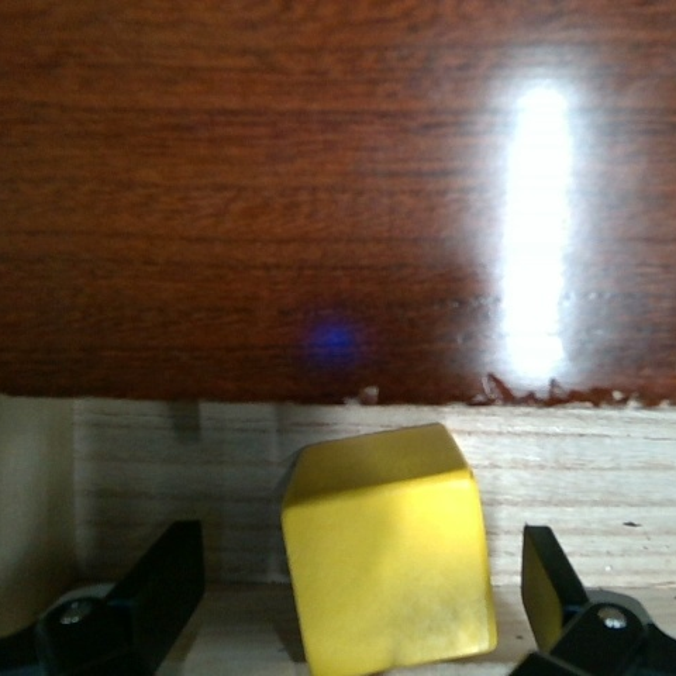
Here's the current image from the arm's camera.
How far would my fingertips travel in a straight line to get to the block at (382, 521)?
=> The block at (382, 521) is 3.5 cm away.
